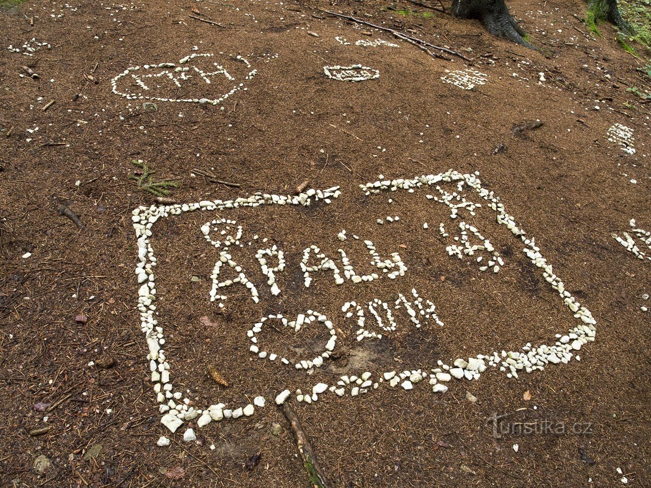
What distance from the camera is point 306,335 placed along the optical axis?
11.2 feet

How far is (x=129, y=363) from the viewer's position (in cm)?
303

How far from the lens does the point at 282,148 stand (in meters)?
4.92

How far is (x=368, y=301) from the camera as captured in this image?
373 centimetres

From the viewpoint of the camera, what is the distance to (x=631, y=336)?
3.79 m

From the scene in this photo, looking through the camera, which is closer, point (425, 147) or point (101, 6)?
point (425, 147)

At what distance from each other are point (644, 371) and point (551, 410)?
1.08m

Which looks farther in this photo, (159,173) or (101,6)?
(101,6)

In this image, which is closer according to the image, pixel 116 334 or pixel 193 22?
pixel 116 334

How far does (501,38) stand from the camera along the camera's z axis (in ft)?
28.2

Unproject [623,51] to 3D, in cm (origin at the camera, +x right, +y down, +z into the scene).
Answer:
(693, -448, 943)

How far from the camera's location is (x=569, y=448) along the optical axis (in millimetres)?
3002

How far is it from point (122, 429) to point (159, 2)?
7.37m

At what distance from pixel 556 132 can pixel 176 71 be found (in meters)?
5.56

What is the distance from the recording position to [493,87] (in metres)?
6.60

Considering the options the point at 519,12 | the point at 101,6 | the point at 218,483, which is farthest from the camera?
the point at 519,12

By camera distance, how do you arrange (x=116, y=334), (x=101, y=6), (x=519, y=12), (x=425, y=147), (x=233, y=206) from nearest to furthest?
1. (x=116, y=334)
2. (x=233, y=206)
3. (x=425, y=147)
4. (x=101, y=6)
5. (x=519, y=12)

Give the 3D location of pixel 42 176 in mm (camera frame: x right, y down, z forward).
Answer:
(-2856, -682, 4090)

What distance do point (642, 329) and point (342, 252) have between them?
294 centimetres

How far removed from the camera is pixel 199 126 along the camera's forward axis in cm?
499

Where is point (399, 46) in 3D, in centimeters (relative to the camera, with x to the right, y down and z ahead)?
(134, -359, 738)

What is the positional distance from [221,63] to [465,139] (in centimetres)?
369

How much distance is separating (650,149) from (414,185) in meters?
4.12
